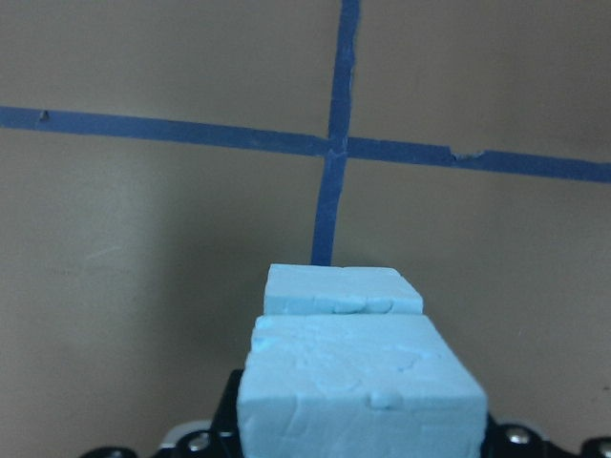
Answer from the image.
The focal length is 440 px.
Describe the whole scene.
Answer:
The camera looks at a plain brownish-grey surface with dark blue lines crossing on it. Pale blue blocks sit at the bottom centre, and dark gripper parts show along the bottom edge.
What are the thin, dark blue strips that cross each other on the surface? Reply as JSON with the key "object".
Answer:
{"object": "tape"}
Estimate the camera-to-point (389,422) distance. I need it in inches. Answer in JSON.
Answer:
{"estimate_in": 4.4}
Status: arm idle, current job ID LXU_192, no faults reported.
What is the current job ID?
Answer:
The current job ID is LXU_192.
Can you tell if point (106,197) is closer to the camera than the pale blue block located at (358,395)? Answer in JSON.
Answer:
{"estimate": false}
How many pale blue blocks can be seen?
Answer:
Two blocks
